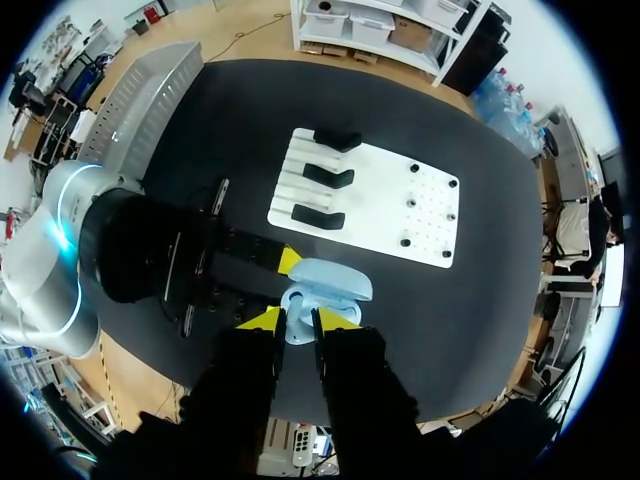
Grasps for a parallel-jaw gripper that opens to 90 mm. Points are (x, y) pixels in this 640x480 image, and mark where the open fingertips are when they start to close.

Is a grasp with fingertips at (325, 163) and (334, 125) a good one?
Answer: Yes

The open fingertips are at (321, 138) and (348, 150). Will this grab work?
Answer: No

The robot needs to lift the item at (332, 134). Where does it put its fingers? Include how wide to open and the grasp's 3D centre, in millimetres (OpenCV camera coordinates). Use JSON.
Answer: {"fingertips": [[332, 156], [337, 132]], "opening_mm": 44, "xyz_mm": [41, -132, 292]}

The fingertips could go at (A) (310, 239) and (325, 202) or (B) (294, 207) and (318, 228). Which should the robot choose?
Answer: A

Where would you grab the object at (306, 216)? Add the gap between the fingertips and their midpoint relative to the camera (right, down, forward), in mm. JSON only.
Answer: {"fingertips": [[312, 235], [320, 205]], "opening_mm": 42, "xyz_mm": [12, -18, 284]}

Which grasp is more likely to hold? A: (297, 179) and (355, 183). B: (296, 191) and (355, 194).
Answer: A

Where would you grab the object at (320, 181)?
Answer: [[323, 193], [329, 166]]

